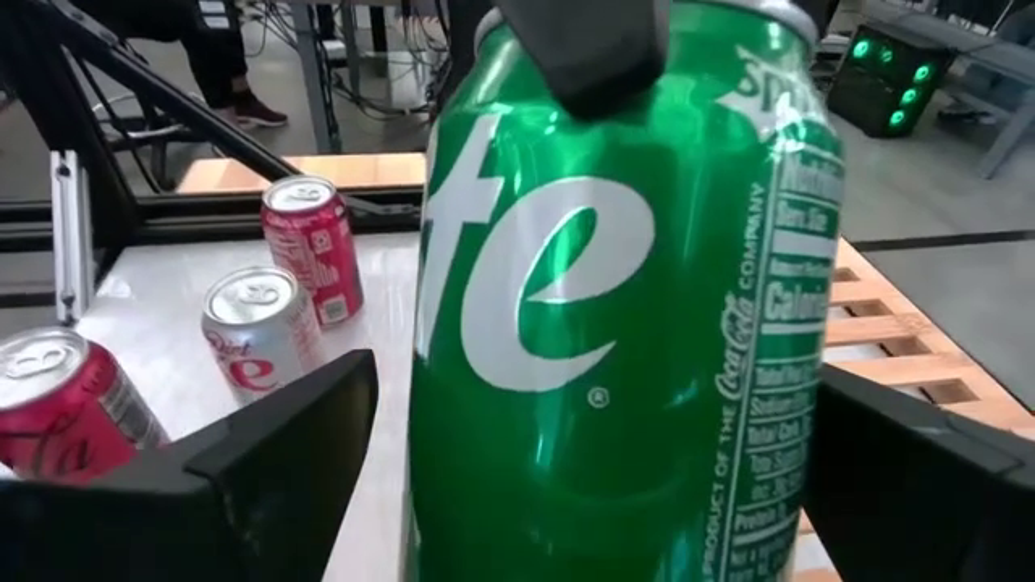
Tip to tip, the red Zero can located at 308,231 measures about 129 millimetres.
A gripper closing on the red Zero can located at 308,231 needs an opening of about 61 millimetres.
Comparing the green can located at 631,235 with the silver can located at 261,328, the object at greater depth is the silver can.
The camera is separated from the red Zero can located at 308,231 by 404 millimetres.
